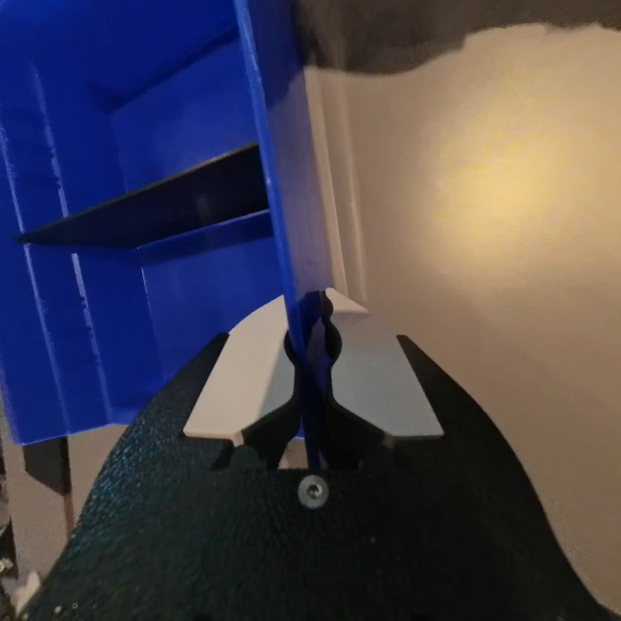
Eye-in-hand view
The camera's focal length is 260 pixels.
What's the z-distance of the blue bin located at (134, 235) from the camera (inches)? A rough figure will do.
8 in.
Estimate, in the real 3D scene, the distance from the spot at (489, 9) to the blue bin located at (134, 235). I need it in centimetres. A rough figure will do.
26 cm.
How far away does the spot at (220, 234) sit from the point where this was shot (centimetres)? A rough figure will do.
20 cm.
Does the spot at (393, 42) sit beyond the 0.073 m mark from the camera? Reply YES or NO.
YES.
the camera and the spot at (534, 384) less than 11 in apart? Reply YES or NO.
YES.
